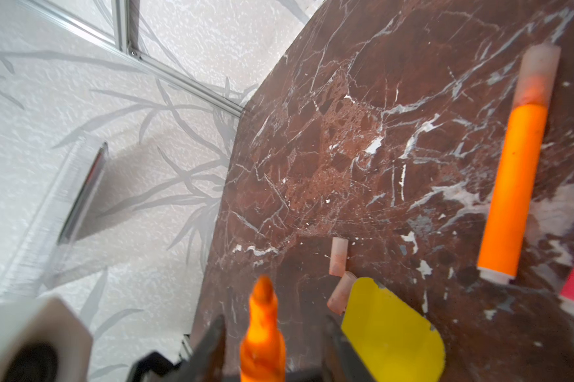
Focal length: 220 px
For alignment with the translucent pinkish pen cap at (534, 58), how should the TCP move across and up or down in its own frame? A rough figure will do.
right 16 cm / up 10 cm
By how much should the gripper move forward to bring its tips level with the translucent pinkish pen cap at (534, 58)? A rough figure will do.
9 cm
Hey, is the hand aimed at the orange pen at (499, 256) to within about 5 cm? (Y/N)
N
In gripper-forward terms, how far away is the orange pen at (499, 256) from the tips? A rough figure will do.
3 cm
